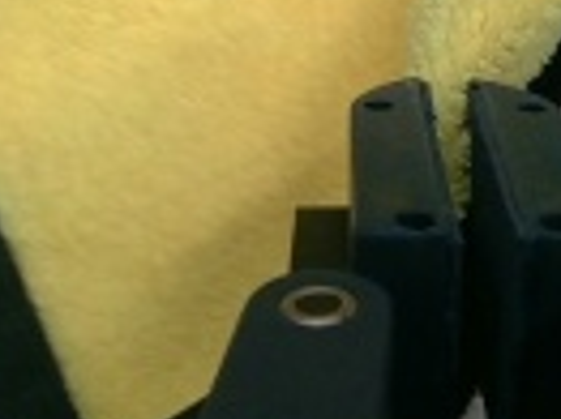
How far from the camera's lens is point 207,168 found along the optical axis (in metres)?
0.123

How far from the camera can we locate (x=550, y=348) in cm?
7.8

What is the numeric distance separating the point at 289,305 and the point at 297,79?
65mm

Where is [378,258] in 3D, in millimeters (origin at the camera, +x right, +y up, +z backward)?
(8, -4, -78)

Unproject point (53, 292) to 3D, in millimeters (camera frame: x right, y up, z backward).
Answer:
(-30, -11, -130)

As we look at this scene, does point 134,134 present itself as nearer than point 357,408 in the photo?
No

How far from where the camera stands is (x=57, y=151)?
0.137 meters

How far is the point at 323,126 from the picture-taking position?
0.129 meters

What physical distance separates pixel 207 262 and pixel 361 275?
3.9cm

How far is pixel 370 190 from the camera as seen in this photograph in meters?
0.084

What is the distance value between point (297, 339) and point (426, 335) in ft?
0.052

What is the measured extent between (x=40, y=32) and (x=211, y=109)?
35mm

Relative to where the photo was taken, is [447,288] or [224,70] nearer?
[447,288]

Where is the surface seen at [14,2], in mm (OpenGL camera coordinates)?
(-41, 33, -147)

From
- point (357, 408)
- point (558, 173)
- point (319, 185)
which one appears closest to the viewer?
point (357, 408)

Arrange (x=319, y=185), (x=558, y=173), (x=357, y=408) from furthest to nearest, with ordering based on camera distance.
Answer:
(x=319, y=185), (x=558, y=173), (x=357, y=408)

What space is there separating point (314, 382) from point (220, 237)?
0.054 meters

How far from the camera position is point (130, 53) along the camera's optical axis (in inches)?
5.61

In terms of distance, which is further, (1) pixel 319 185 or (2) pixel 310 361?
(1) pixel 319 185

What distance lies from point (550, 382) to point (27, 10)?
10.3 centimetres

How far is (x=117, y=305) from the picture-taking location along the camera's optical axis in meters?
0.115

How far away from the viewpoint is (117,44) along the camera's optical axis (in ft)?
0.470

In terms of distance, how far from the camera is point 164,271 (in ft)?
0.372
